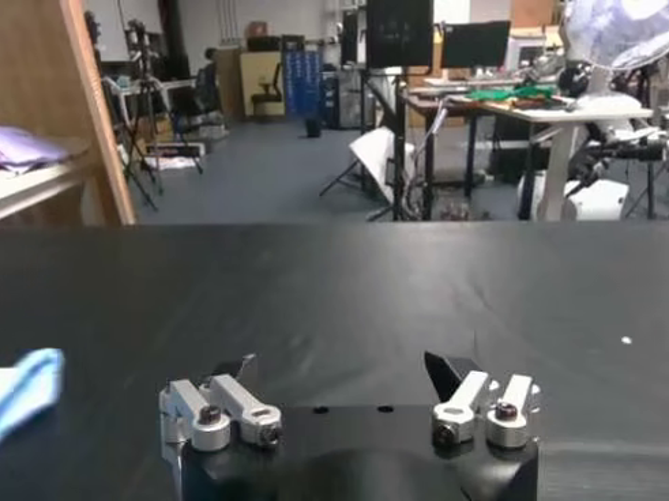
Question: Report the point-to-point distance between the point at [354, 55] and the point at [52, 143]. I need it in centimeters. Round it. Return JSON.
Answer: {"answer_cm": 216}

Question: Can you tell how far the point at [418, 215] is from the camera, in centimeters? Round it. Return JSON.
Answer: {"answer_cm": 238}

Question: Find the distance between the point at [354, 55] and the camera. I need it in centimeters. Round it. Return JSON.
Answer: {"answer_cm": 281}

